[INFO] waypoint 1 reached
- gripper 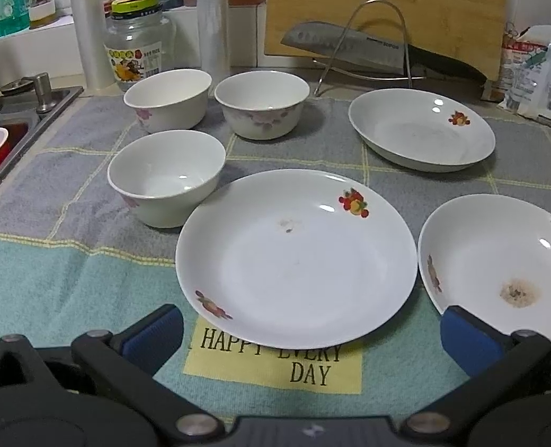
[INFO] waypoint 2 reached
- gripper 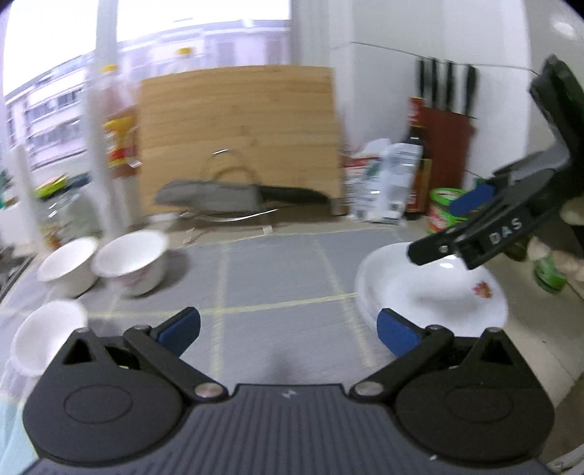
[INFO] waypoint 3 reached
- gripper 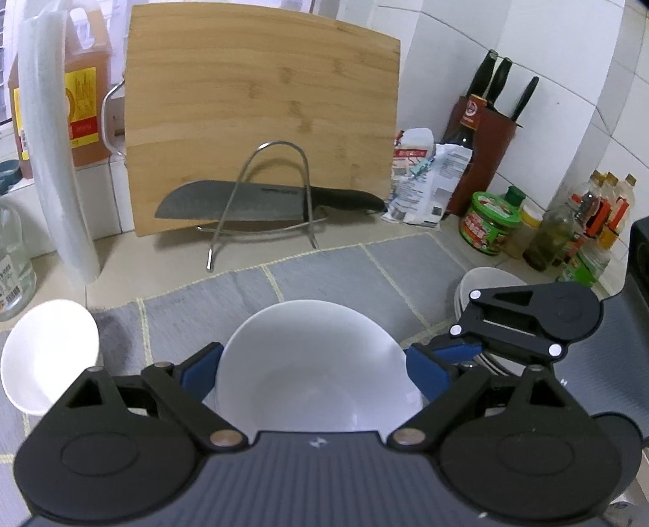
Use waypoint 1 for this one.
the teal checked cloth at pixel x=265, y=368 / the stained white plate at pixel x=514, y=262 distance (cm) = 23.0
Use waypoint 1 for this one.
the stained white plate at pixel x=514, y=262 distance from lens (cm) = 30.2
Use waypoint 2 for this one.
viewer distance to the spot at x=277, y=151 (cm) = 43.6
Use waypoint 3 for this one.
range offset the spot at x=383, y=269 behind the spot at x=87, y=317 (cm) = 21.1
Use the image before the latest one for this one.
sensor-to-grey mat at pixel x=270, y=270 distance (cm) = 37.0
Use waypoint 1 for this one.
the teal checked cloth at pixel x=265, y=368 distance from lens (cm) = 25.6
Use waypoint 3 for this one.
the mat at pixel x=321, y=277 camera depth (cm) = 37.4
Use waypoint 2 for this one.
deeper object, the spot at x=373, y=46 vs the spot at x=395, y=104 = spot at x=395, y=104
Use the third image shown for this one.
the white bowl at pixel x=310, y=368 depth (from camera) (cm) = 17.6
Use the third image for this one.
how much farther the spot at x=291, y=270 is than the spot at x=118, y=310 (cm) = 10.3
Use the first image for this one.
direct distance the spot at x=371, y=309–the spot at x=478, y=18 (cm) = 46.3
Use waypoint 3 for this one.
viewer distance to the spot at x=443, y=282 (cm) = 41.9
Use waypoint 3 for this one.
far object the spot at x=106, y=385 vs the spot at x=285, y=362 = spot at x=285, y=362
